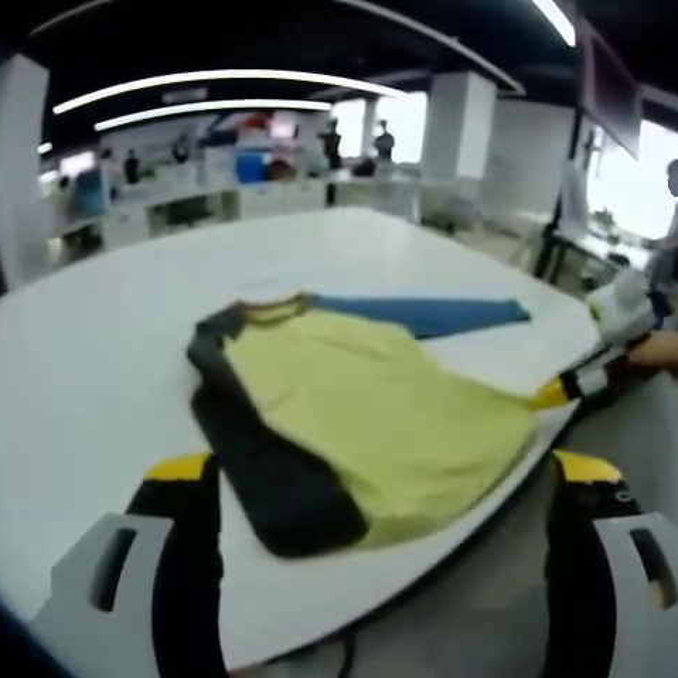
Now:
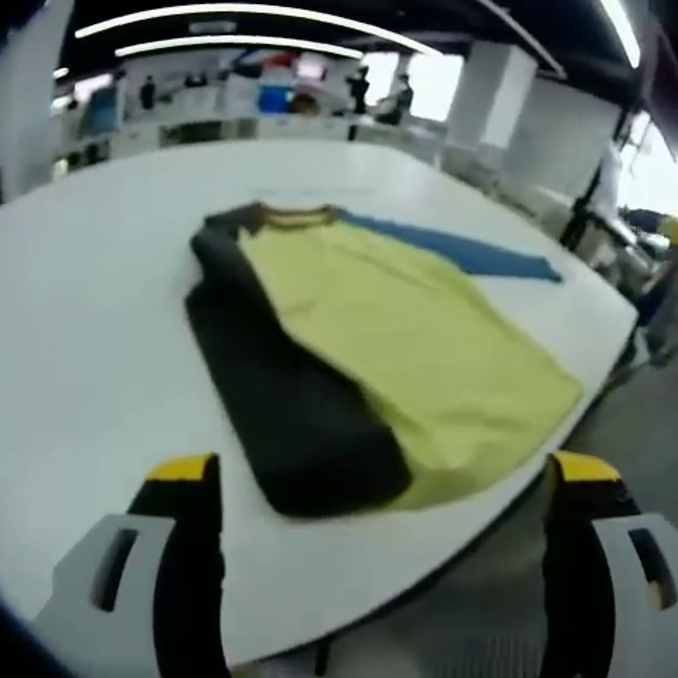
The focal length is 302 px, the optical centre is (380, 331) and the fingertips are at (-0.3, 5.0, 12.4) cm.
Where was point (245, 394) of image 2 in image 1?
[242, 471]
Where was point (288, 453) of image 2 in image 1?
[278, 512]
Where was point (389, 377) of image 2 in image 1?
[352, 449]
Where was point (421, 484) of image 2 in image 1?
[376, 530]
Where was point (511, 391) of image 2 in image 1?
[463, 446]
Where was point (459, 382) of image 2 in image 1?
[413, 446]
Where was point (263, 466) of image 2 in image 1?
[259, 521]
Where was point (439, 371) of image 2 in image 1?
[396, 439]
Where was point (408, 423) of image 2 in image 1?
[365, 486]
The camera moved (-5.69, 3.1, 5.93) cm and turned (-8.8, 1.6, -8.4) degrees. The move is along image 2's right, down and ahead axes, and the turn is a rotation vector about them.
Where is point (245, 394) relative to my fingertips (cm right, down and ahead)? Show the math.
In image 1: (242, 471)
Lens distortion: too large to triangulate
Depth by eye ~ 18.8 cm
Right of the camera ~ -9.2 cm
Down from the camera ~ 4.3 cm
Offset = (right, down, depth) - fingertips = (-9.2, 4.3, 18.8) - (-0.3, 5.0, 12.4) = (-8.9, -0.7, 6.4) cm
Between the fingers? no
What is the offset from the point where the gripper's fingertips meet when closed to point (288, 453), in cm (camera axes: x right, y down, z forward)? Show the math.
In image 1: (278, 512)
Lens distortion: too large to triangulate
Depth by eye ~ 15.6 cm
Right of the camera ~ -5.2 cm
Down from the camera ~ 7.0 cm
Offset = (right, down, depth) - fingertips = (-5.2, 7.0, 15.6) - (-0.3, 5.0, 12.4) = (-4.9, 2.0, 3.2) cm
Between the fingers? no
